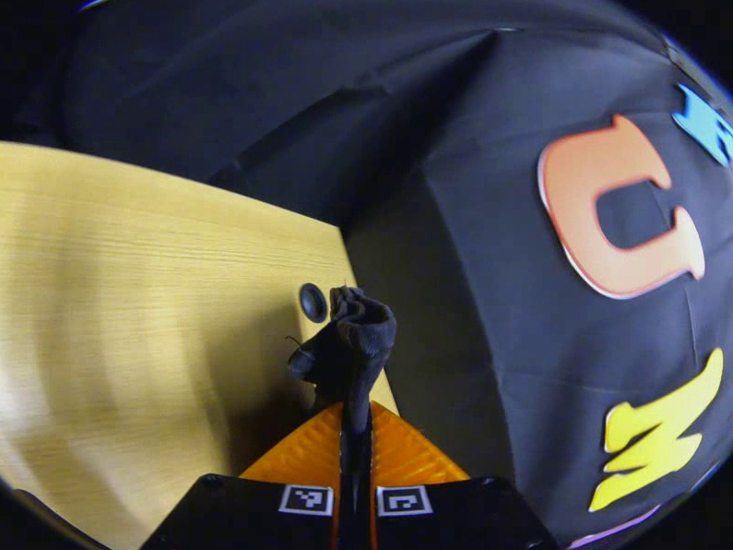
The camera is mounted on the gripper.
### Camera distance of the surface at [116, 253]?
Its depth is about 16.3 centimeters.

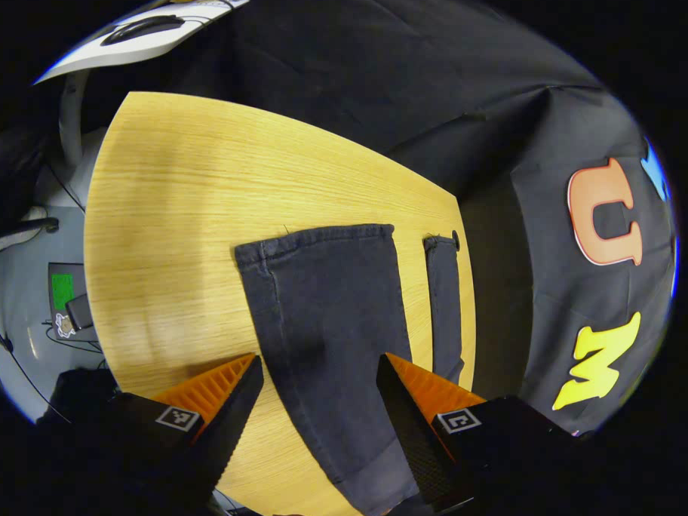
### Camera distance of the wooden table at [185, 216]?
Its depth is about 11.8 centimeters.

